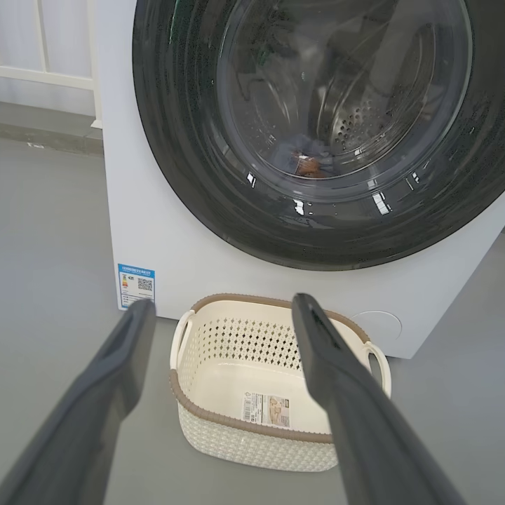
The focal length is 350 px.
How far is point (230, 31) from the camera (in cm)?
39.3
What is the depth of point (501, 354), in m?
0.712
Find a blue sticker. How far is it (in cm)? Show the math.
Pixel: (135, 285)
Endpoints: (118, 286), (155, 286)
Apparent span = 155 - 118 = 37 px
Real span ≈ 6.8 cm
Depth = focal length · real span / apparent span = 350 · 6.8 / 37 = 64.3 cm
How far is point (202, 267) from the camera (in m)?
0.569
